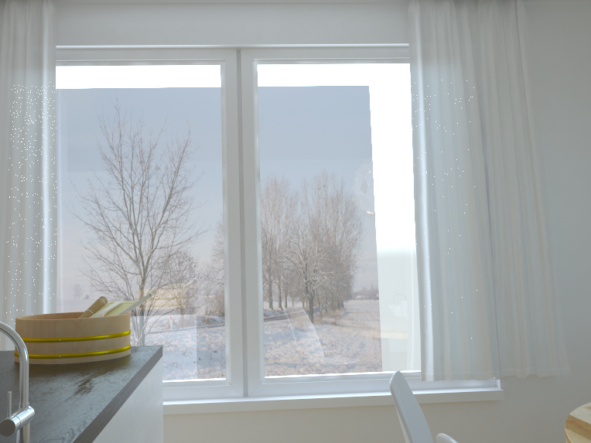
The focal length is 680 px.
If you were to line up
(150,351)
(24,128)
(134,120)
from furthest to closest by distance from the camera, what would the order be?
(134,120), (24,128), (150,351)

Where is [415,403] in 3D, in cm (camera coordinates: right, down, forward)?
(38, 58, 224)

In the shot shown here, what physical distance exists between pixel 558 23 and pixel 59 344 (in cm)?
325

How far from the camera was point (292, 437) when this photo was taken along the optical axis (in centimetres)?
365

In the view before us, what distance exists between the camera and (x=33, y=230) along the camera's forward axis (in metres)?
3.57

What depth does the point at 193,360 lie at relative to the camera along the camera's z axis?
372cm

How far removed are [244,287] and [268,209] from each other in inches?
17.8

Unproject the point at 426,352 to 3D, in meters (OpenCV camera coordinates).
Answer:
(0.69, 0.69, 3.68)

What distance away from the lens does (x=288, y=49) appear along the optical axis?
12.6ft

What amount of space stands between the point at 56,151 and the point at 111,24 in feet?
2.50

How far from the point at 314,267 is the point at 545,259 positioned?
4.10 ft

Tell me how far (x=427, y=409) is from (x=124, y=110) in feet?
7.57

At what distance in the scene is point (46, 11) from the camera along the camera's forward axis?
3.62 meters

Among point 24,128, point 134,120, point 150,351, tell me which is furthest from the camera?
point 134,120

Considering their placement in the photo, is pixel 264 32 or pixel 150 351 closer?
pixel 150 351

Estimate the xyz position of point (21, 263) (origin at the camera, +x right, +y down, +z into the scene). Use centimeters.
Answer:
(-140, 21, 349)

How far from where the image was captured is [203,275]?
3754 millimetres

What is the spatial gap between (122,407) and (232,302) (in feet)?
6.68

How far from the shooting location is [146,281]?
3.72 metres

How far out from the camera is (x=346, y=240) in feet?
12.6

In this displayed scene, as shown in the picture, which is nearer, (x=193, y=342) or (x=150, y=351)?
(x=150, y=351)

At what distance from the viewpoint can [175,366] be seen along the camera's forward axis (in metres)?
3.71
